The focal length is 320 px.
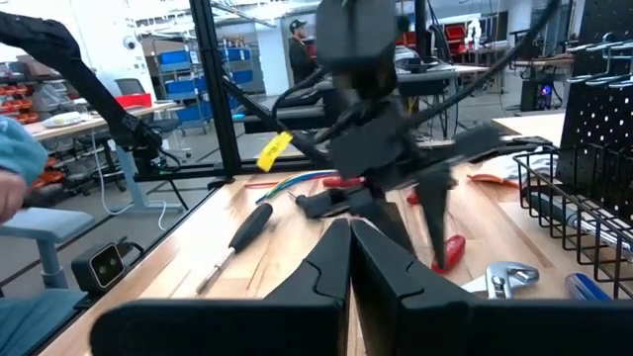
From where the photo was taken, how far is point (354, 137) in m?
0.275

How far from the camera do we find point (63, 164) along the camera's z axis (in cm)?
367.3

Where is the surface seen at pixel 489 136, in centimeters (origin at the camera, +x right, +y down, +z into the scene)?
(13.2, -3.4, 24.3)

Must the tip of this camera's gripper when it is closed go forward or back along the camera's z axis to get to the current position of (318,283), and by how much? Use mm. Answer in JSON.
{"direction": "back", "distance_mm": 46}

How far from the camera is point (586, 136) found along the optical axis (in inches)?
17.81

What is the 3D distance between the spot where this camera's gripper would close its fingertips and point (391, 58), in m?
0.166

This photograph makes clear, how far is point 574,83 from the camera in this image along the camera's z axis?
18.48 inches

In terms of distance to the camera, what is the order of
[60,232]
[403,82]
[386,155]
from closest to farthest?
[386,155], [60,232], [403,82]

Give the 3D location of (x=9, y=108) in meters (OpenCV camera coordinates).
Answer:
(-3.234, -0.770, 3.321)

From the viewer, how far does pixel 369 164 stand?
10.85 inches

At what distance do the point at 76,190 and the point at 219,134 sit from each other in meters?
3.731

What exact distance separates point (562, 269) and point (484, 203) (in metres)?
0.178

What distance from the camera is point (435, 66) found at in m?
1.128

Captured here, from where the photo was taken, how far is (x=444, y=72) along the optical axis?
1.025 metres

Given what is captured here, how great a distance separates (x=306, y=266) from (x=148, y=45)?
459.4 cm

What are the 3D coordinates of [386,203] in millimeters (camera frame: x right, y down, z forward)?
(61, 19, 280)

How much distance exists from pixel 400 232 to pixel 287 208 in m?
0.336

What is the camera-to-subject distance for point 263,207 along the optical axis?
0.548 meters

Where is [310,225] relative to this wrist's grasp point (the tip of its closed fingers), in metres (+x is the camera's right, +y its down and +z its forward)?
(-0.022, 0.053, 0.404)

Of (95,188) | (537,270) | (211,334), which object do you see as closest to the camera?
(211,334)

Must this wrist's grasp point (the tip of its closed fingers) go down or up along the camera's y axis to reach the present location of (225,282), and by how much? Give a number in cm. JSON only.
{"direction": "down", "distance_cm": 10.8}

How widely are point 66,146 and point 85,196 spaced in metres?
0.838

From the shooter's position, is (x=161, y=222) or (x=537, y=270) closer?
(x=537, y=270)

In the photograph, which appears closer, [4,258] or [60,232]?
[60,232]

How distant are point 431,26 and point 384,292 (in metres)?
1.488

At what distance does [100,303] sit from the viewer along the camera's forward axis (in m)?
0.382

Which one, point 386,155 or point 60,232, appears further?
point 60,232
